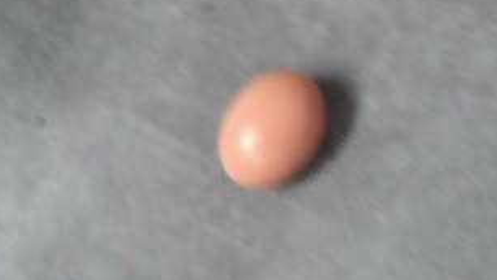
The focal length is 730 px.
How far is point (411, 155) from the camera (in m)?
0.335
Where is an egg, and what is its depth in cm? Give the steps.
Location: (272, 126)
Edge pixels: (272, 70), (272, 186)
Apparent size = 186 - 70 = 116 px
True size ≈ 5.5 cm
Depth = focal length × true size / apparent size = 730 × 5.5 / 116 = 34.6 cm
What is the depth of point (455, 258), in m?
0.311
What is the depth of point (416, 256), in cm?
31.9
